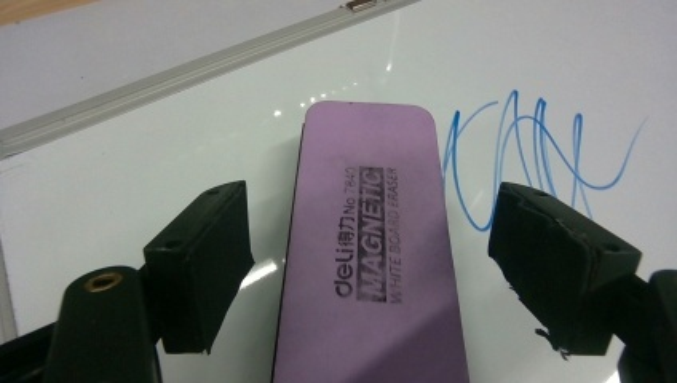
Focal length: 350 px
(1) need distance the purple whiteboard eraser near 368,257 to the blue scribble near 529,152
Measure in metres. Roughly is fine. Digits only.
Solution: 0.11
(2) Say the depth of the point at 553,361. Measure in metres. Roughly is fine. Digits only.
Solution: 0.12
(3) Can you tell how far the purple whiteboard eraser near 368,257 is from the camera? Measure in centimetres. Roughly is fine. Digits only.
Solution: 10
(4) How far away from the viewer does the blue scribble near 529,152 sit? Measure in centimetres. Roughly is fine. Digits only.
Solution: 16
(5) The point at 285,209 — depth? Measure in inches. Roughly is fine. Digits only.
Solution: 6
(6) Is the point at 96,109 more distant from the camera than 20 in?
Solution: nope
